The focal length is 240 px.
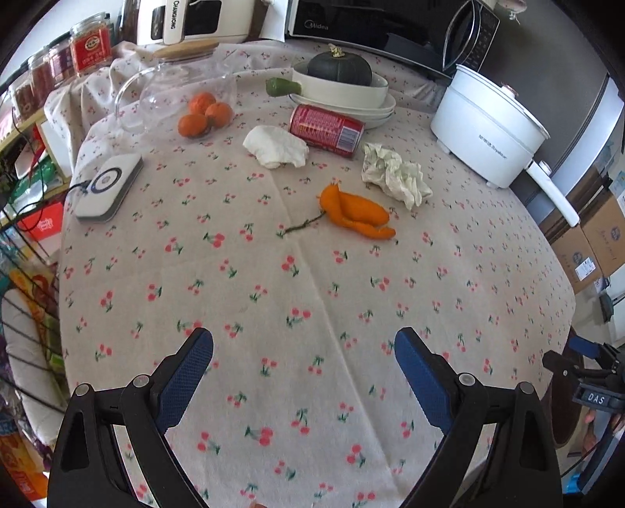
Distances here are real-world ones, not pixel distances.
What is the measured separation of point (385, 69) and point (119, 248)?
1.760 ft

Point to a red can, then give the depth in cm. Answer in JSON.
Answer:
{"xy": [325, 131], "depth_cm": 24.4}

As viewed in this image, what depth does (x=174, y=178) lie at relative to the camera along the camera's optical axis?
0.210m

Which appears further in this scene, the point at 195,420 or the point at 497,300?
the point at 497,300

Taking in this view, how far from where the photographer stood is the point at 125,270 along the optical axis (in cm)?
15.4

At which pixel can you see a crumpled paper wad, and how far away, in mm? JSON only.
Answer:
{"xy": [395, 176], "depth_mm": 208}

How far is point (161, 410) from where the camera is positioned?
0.056 metres

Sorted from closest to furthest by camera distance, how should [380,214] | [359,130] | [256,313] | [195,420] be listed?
[195,420] → [256,313] → [380,214] → [359,130]

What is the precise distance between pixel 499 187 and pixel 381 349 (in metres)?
0.453

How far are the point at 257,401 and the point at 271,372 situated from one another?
0.022 meters

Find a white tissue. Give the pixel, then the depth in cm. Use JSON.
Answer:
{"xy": [275, 146], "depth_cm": 21.9}

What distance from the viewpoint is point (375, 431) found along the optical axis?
0.427 ft

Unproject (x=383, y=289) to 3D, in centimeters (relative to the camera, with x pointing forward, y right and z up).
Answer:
(18.9, 6.4, -2.1)

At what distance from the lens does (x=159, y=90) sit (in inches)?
7.40

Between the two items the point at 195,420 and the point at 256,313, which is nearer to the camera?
the point at 195,420

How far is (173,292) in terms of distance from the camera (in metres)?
0.156

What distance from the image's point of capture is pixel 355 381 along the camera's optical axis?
14.8 cm

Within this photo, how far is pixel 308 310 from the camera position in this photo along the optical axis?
0.557 ft

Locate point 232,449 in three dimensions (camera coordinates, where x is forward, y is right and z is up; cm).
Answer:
(11.1, -4.6, -11.6)

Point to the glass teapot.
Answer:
(175, 89)

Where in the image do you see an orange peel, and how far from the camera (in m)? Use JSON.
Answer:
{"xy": [357, 213], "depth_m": 0.209}

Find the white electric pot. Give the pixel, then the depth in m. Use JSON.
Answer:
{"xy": [488, 124], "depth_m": 0.260}

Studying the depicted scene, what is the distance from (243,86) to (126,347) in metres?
0.403
